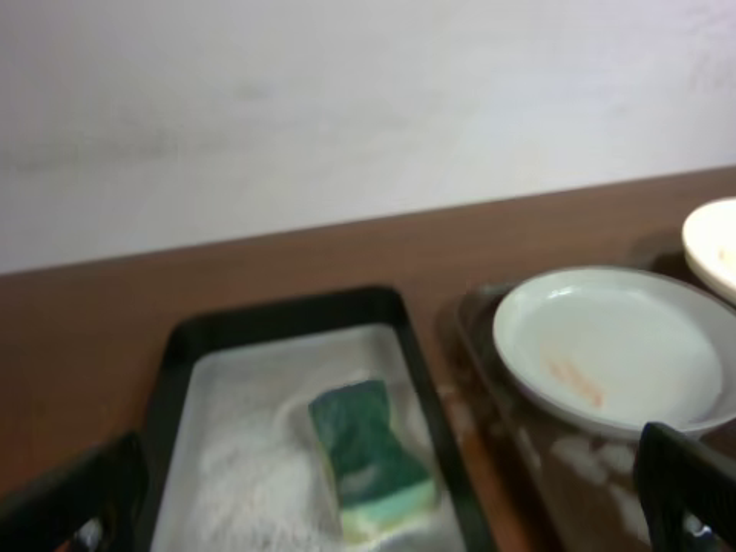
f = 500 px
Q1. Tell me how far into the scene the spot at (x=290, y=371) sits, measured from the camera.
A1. Around 399 millimetres

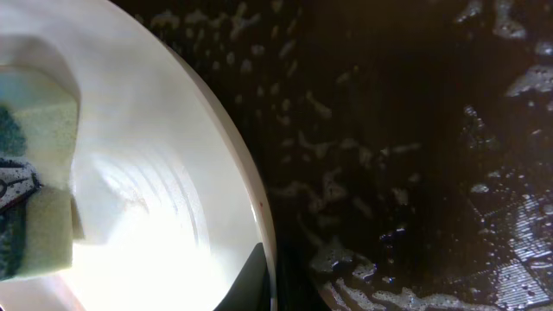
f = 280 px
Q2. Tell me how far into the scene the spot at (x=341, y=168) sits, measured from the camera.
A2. Around 79 millimetres

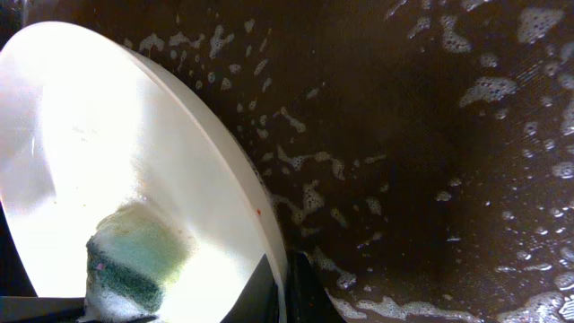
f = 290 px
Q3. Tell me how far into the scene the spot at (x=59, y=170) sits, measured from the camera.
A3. Around 148 millimetres

